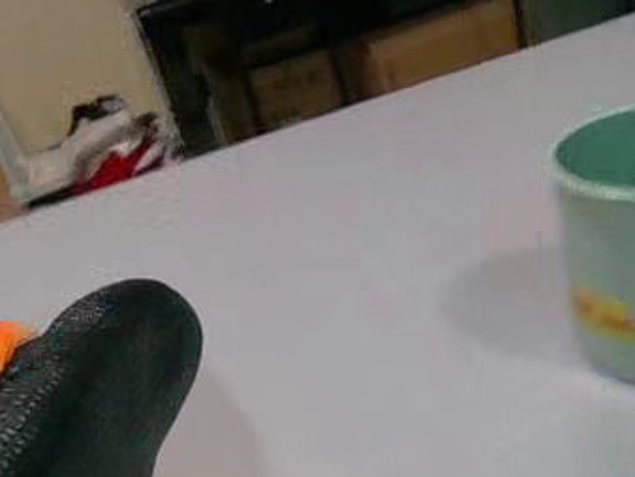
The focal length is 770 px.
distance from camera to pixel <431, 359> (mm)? Approx. 321 mm
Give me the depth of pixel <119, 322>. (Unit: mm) Approx. 85 mm
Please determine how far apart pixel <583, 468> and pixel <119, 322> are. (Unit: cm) Approx. 20.9 cm
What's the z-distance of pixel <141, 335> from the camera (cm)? Approx. 8.6 cm
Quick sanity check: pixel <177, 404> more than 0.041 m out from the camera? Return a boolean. True
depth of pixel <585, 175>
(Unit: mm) Approx. 293 mm
